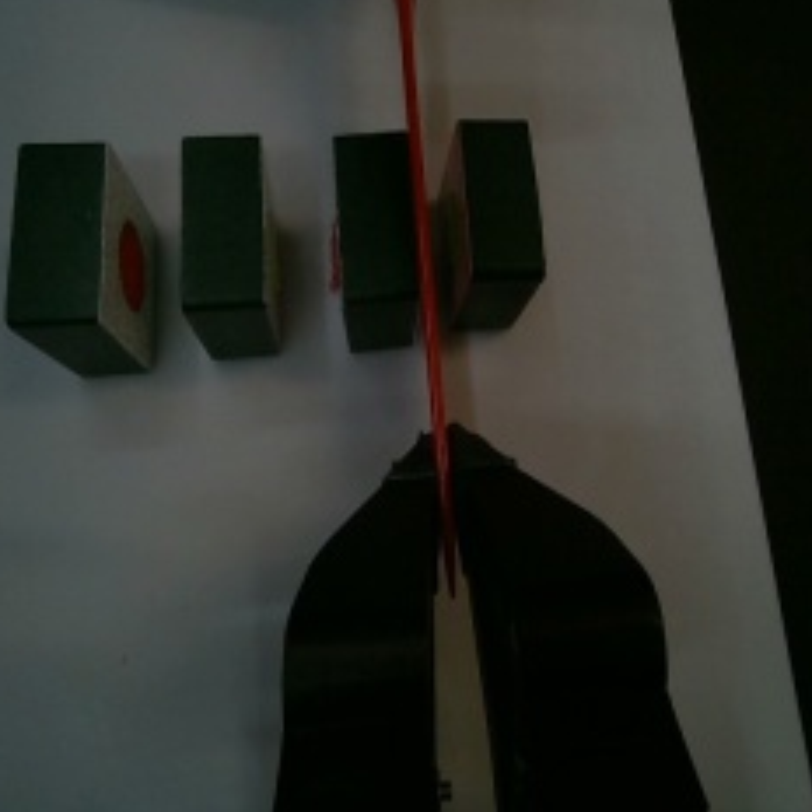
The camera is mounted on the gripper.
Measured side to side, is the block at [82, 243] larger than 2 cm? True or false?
true
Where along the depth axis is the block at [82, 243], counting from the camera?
11.5 cm
